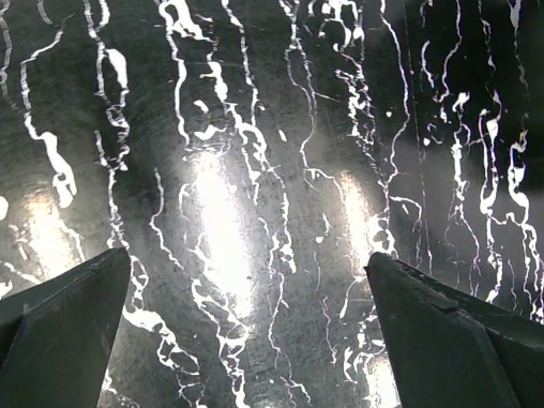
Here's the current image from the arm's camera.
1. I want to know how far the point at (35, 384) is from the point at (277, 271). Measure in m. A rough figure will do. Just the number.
0.28
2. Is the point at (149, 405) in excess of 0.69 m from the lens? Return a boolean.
False
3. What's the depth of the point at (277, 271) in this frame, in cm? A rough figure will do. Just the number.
36
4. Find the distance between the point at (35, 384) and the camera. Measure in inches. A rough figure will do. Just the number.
3
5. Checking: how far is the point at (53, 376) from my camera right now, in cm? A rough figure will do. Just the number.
9
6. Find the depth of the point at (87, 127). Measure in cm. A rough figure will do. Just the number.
29
